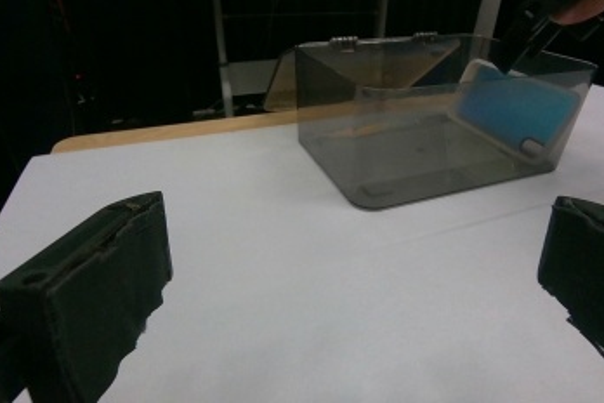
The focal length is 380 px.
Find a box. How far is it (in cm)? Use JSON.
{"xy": [426, 127], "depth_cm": 27.4}
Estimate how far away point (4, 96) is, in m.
1.124
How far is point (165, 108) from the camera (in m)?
1.658
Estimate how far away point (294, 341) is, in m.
0.196
